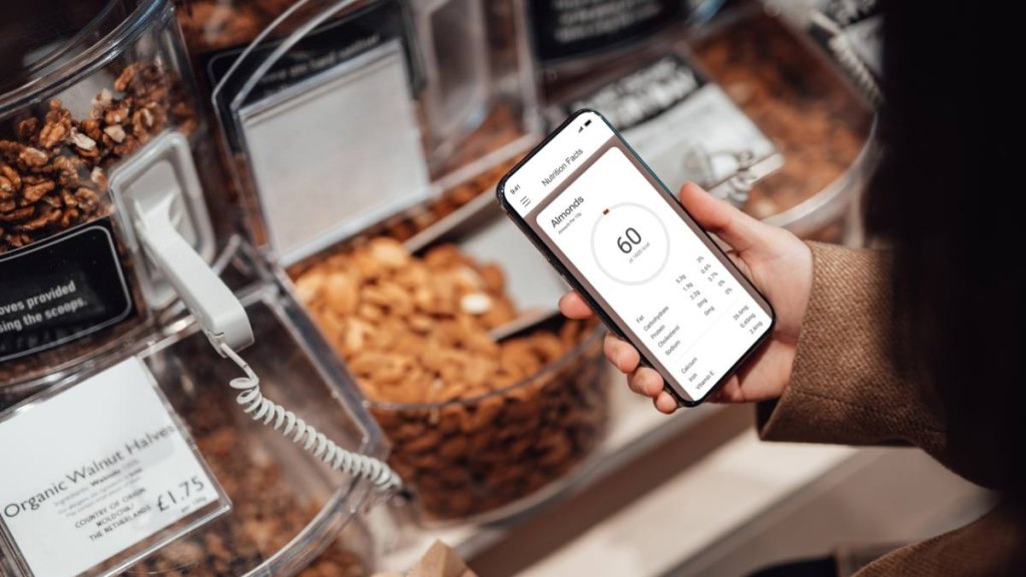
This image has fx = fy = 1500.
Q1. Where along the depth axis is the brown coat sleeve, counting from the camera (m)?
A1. 0.816m or so.

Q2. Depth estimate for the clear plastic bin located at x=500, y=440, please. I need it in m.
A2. Roughly 0.906m from the viewpoint.

